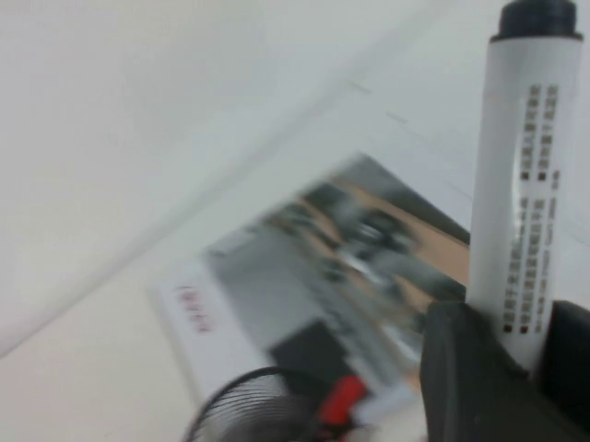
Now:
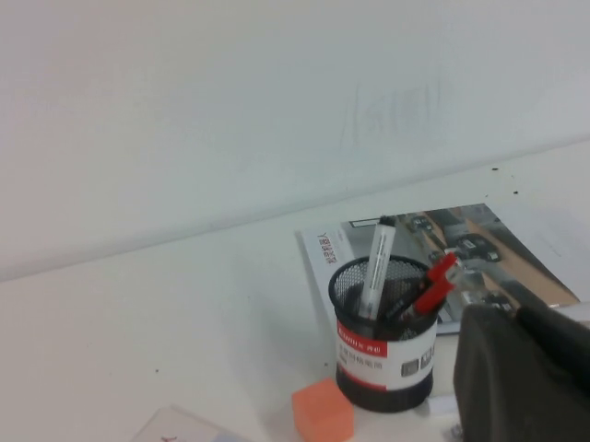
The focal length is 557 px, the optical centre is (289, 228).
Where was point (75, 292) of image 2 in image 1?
out of view
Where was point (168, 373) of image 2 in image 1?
out of view
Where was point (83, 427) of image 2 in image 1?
out of view
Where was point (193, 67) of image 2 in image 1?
out of view
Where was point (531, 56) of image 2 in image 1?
out of view
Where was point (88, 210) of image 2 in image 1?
out of view
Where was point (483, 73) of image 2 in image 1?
out of view
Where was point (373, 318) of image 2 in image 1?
out of view
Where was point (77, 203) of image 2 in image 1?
out of view
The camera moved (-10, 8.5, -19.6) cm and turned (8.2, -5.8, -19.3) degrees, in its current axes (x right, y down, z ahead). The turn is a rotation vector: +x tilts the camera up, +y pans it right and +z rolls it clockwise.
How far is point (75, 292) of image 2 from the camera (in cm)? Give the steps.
Same point in image 1: out of view, so can't triangulate
Depth ≈ 66.0 cm
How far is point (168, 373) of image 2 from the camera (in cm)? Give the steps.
Same point in image 1: out of view, so can't triangulate
Depth ≈ 53.3 cm
